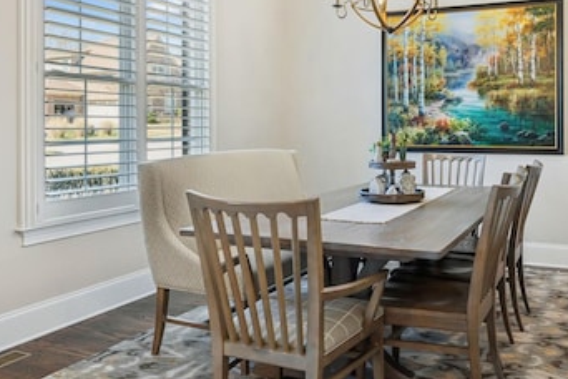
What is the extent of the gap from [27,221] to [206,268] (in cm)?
172

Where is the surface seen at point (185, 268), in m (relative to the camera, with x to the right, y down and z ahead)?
(-0.47, 0.38, 3.09)

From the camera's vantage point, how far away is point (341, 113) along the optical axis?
5421 mm

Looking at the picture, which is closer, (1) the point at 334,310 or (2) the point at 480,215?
(1) the point at 334,310

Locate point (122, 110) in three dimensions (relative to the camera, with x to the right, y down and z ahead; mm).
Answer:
(-1019, -514, 3925)

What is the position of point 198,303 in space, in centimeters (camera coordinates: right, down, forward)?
(-54, 73, 410)

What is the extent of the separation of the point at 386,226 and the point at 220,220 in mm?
816

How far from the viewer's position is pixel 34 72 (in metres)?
3.35

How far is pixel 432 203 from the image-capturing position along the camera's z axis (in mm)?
3123

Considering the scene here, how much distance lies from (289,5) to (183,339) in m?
3.42

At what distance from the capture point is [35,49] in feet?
11.0

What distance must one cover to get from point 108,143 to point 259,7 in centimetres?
215

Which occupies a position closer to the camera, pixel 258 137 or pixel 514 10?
pixel 514 10

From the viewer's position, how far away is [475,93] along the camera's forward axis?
4.72 m

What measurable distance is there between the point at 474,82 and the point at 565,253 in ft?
5.07

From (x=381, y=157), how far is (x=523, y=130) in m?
2.02

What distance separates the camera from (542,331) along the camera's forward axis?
10.5 feet

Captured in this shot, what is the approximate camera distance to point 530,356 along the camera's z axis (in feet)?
9.46

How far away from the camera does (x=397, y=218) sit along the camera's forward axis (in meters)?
2.69

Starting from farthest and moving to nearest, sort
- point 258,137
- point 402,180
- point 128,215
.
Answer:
point 258,137 > point 128,215 > point 402,180

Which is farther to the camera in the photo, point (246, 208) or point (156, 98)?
point (156, 98)

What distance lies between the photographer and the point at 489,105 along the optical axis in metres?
4.68

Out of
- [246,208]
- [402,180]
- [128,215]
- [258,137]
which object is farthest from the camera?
[258,137]
